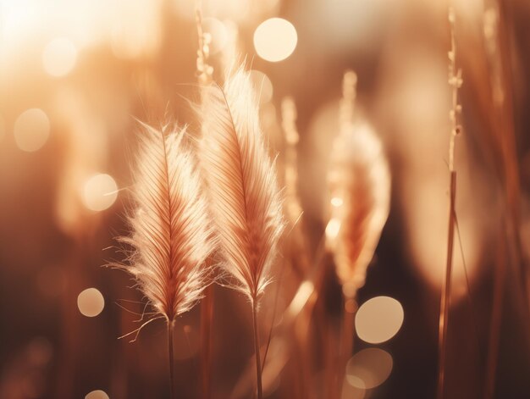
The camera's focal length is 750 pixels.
Query: how about the wheat-like seed head at [240, 182], is it farther than 300 millimeters from the camera
True or false?
Result: False
Query: Need depth of the spot at [496, 141] from the camera. Answer in millimeters. Digits only.
Result: 223
Query: Using depth, how far is the wheat-like seed head at [240, 182] from the feathery grass plume at [356, 196] (millimeters)? Digits only.
Result: 83
Query: How far off is the feathery grass plume at [356, 196] from whoever took this picture (millimeters)? Digits only.
Result: 257
Query: Camera-to-spot at [245, 85] range (millimeters)? Digits only.
Result: 184
Query: i need the depth for the spot at [238, 329]
Answer in millimeters. Digits only.
Result: 336
Query: Give me the depth of the spot at [183, 180]. Answer in millimeters. Digits only.
Result: 185
Query: What distance separates the spot at [245, 85] from the spot at [238, 329] (millimeters)? Digits only.
Result: 175
